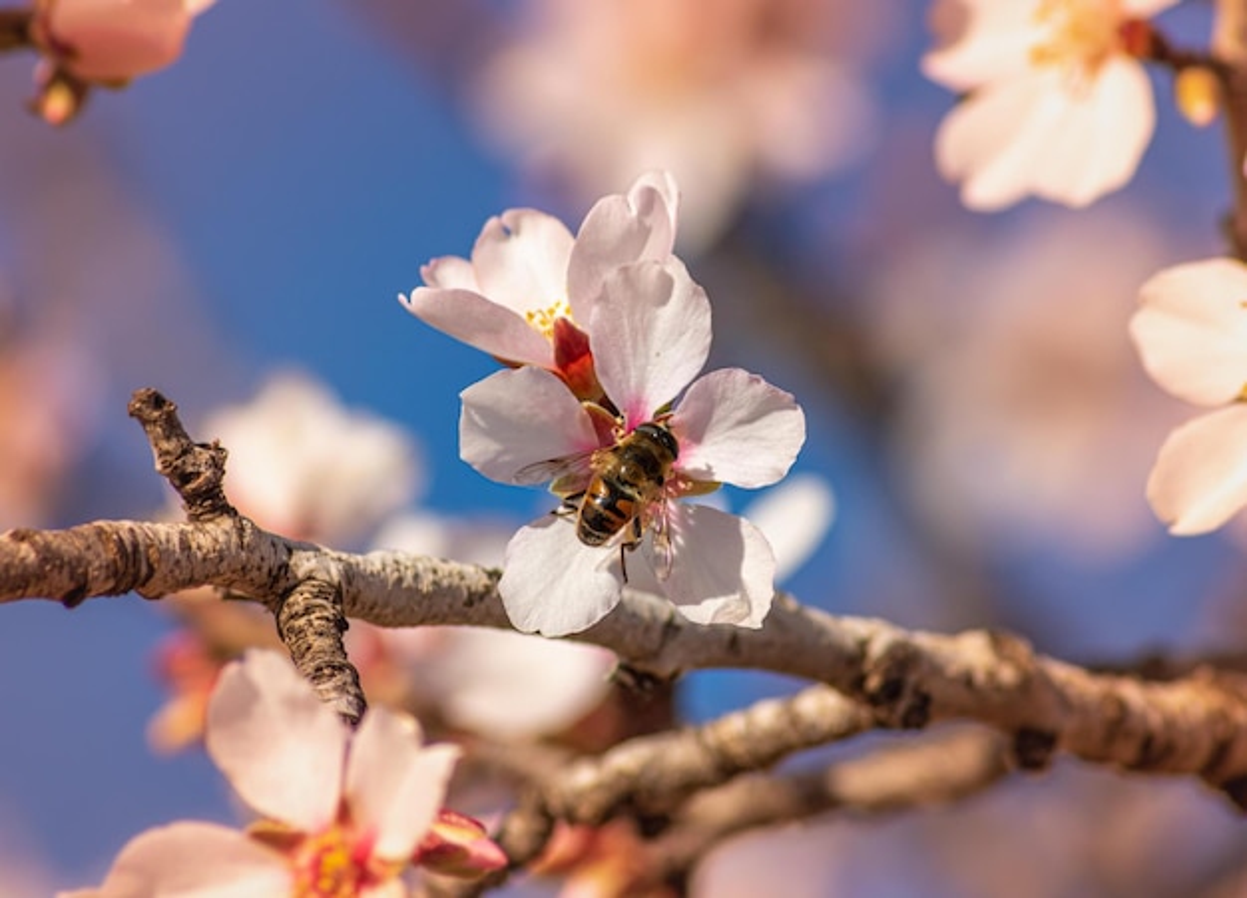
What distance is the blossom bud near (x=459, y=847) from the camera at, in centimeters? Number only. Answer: 19.6
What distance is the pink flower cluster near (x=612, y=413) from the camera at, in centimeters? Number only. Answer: 22.5
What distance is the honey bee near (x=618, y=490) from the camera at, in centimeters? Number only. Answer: 21.4
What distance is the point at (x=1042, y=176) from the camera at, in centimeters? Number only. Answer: 29.1
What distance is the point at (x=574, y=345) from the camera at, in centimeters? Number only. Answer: 22.3
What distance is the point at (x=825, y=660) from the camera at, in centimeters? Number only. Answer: 24.6
